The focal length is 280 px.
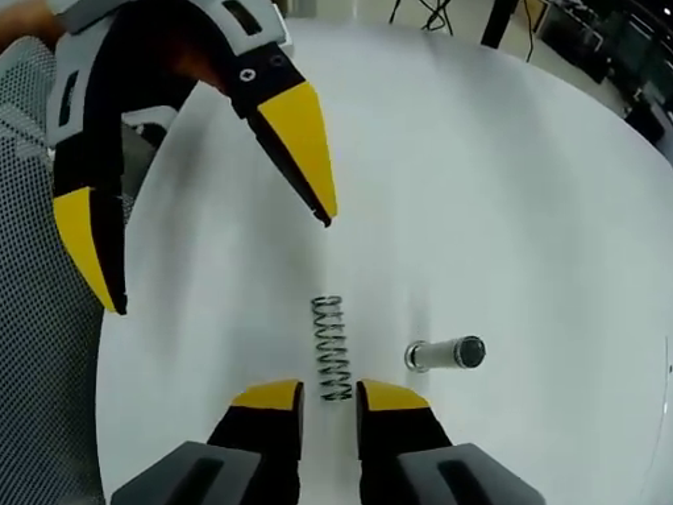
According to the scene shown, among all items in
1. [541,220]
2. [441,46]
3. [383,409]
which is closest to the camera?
[383,409]

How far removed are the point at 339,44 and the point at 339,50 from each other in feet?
0.065

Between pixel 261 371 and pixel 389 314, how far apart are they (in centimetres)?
7.2

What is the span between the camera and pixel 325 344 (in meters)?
0.135

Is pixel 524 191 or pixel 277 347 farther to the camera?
pixel 524 191

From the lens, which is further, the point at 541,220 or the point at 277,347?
the point at 541,220

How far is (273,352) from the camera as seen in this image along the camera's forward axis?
0.133 meters

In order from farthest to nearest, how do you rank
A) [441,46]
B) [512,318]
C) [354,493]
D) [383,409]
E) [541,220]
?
[441,46], [541,220], [512,318], [354,493], [383,409]

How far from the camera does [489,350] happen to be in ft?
0.444

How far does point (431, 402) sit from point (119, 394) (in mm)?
182

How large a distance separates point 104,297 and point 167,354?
0.072 m

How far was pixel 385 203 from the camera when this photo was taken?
170mm

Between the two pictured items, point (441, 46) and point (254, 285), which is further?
point (441, 46)

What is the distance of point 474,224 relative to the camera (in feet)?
0.549

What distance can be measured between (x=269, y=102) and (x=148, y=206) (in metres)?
0.145

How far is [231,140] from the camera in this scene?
190 mm

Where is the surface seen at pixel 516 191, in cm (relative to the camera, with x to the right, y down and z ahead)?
(14.1, -4.8, 18.2)

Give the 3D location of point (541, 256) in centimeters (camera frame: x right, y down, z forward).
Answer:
(14.8, 0.1, 16.1)

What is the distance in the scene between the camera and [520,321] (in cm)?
14.3

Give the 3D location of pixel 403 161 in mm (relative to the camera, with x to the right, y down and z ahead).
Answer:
(47, -64, 185)

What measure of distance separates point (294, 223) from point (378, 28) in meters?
0.329

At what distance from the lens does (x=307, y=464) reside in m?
0.109

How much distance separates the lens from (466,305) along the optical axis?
0.478 ft
